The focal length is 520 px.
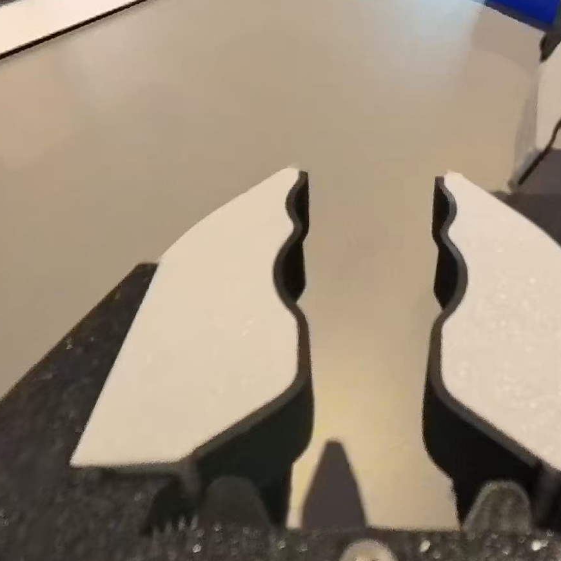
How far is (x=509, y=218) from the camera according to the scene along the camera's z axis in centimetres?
9.9

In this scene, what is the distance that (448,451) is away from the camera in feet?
0.245

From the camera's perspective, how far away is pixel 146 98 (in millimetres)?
313

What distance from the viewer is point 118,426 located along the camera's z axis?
2.90 inches

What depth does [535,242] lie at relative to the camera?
0.093 meters

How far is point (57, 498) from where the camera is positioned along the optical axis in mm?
68

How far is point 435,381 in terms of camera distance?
0.072 metres

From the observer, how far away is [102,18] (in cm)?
36.3

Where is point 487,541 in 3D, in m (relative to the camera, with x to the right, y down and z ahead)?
(0.021, 0.026, 0.052)

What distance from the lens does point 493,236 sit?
0.095m
